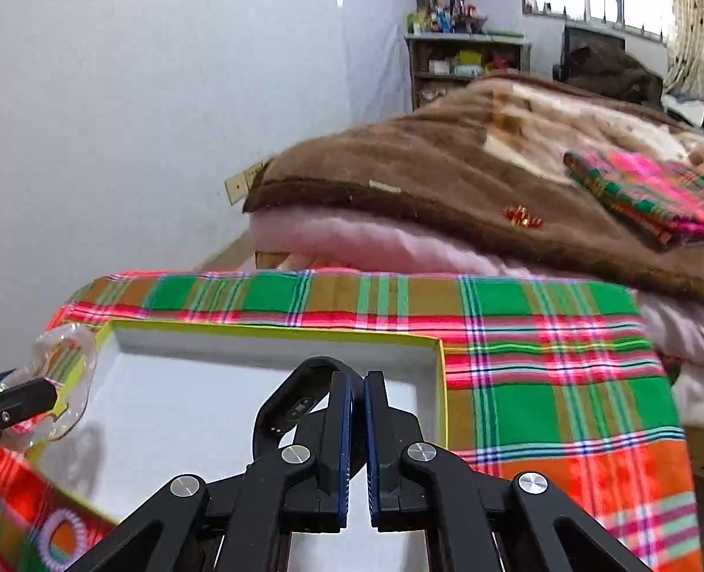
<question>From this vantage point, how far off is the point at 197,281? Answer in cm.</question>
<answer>33.4</answer>
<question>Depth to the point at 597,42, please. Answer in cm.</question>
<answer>139.0</answer>
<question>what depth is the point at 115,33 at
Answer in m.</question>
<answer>0.590</answer>
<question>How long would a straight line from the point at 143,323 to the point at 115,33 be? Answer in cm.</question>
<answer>88.1</answer>
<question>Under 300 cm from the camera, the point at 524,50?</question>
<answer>yes</answer>
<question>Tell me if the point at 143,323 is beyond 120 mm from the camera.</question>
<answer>yes</answer>
